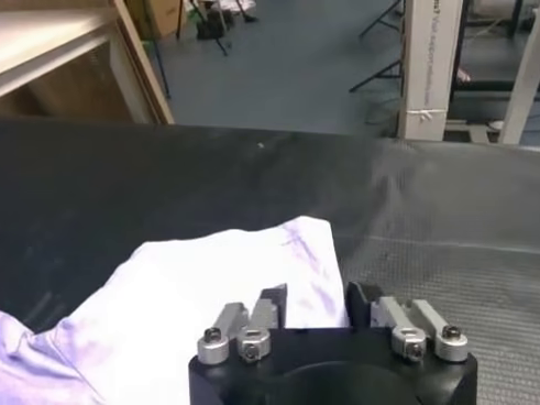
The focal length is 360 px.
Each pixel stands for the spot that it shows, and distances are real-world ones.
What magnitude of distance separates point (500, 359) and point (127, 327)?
0.701 feet

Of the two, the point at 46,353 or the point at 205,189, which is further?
the point at 205,189

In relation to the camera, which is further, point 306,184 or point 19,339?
point 306,184

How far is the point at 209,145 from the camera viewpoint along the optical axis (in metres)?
0.384

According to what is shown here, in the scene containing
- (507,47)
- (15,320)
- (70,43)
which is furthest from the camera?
(507,47)

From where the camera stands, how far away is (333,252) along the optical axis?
0.238 meters

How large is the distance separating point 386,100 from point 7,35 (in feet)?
5.710

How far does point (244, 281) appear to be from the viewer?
0.262 meters

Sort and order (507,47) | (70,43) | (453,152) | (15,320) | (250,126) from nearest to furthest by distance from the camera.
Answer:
(15,320), (453,152), (70,43), (250,126), (507,47)

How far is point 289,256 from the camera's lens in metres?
0.255

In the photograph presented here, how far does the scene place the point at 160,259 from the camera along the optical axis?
0.260 m

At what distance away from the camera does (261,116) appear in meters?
2.172

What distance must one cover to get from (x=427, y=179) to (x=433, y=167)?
1.7 cm

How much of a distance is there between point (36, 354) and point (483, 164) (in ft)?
1.133

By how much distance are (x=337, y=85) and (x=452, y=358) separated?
7.746 ft

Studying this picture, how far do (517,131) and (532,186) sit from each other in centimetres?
109.6

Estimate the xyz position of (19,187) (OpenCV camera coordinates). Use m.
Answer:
(-0.249, -0.015, 0.382)

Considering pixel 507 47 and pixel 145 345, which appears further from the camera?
pixel 507 47

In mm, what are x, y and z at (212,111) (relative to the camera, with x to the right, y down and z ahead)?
(-352, -566, 2310)

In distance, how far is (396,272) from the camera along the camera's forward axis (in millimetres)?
229

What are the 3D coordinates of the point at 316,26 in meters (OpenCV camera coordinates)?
(0.425, -1.596, 3.281)

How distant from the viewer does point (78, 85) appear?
126.8 cm

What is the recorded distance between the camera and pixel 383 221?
264 millimetres
